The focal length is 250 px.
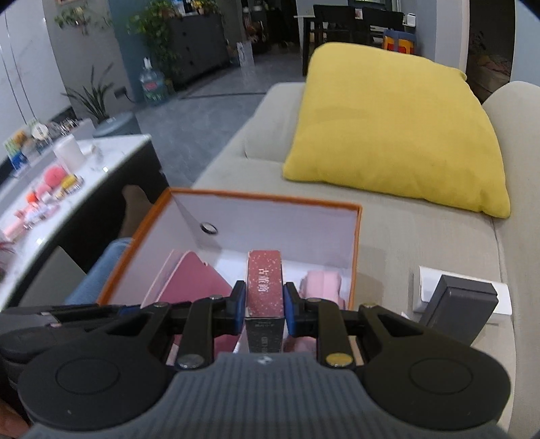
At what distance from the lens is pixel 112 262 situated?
12.67 inches

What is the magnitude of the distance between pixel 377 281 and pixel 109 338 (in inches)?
11.45

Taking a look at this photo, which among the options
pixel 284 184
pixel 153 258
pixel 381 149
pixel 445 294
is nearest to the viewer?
pixel 445 294

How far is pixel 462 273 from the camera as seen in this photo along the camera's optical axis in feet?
0.90

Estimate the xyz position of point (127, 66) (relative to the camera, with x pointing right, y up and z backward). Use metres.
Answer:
(-1.740, 1.997, -2.127)

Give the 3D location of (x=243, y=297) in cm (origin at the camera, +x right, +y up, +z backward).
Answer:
(-1.4, -2.8, -11.3)

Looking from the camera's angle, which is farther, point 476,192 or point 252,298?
point 476,192

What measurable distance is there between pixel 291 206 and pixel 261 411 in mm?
219

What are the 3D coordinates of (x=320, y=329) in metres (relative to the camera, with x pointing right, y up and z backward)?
(0.015, -0.030, -0.076)

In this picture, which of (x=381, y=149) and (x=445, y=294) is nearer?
(x=445, y=294)

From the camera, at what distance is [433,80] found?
0.34 meters

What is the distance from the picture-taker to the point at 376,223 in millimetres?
349

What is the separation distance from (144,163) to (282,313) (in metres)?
0.83

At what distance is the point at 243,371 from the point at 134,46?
3.42 m

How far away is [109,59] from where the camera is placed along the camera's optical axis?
6.069ft

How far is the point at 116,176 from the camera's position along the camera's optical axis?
0.65 meters

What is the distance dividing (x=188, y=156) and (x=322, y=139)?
121.6 cm

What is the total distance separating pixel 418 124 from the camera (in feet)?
1.07

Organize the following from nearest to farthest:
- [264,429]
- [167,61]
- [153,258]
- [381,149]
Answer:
[264,429] → [153,258] → [381,149] → [167,61]

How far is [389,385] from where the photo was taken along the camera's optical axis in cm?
4.8

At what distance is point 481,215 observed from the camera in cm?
32.9

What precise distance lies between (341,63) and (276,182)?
270 millimetres

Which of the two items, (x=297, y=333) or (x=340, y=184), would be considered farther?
(x=340, y=184)
